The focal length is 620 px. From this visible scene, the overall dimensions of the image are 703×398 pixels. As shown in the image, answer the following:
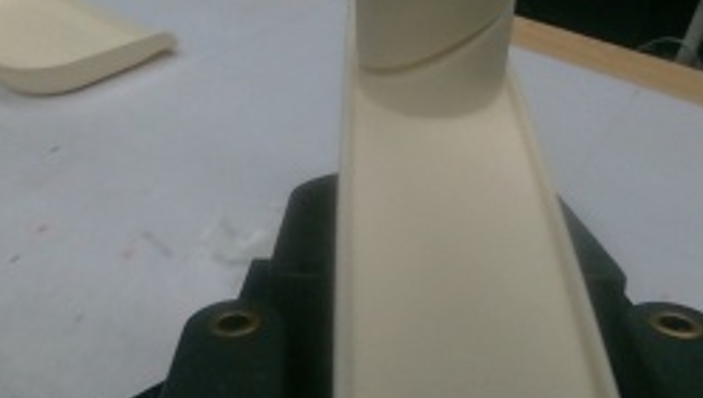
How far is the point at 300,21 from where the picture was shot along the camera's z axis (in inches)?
17.95

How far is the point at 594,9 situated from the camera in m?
1.71

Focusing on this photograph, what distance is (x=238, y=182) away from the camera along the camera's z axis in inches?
12.03

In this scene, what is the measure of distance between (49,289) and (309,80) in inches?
7.92

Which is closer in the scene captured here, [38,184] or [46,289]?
[46,289]

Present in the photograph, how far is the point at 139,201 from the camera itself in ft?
0.96

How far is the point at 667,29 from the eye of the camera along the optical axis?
1583 mm

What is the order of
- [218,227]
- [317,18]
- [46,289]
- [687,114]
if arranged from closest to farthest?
[46,289] < [218,227] < [687,114] < [317,18]

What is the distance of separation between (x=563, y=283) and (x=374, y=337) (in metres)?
0.03

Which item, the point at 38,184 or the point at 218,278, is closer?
the point at 218,278

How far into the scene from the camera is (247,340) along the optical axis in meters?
0.07

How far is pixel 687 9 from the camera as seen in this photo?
152.1 centimetres

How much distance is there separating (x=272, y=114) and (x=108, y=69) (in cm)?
10.7

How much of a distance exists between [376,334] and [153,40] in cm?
35.9

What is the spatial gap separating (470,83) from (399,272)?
0.04m

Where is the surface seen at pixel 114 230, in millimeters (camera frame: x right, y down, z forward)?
(-105, 14, 275)

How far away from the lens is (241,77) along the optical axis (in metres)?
0.39

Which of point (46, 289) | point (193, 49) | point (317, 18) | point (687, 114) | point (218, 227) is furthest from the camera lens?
point (317, 18)

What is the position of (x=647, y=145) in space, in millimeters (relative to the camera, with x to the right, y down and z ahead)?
(169, -31, 344)

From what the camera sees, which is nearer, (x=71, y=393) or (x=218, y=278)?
(x=71, y=393)

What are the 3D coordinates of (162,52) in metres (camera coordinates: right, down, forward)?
(-0.124, -0.097, 0.408)

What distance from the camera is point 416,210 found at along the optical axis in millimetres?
87

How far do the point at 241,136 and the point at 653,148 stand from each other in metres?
0.23
